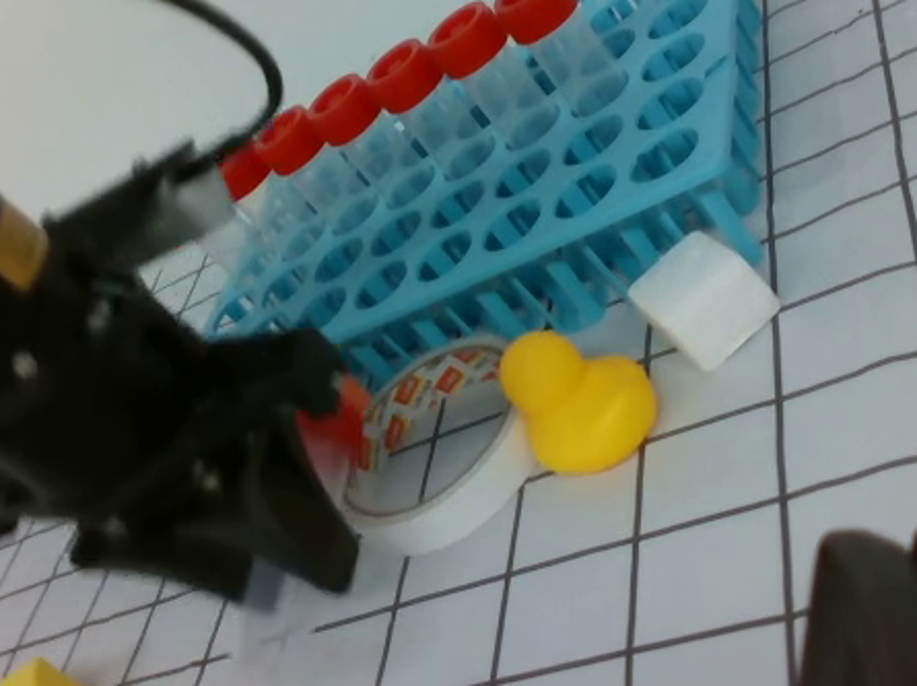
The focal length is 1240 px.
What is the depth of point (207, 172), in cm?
37.6
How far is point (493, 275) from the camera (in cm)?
43.3
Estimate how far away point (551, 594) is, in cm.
37.4
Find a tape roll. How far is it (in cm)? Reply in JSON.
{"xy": [435, 437], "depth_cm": 46.1}
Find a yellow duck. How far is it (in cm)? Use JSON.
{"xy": [569, 394], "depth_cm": 39.4}
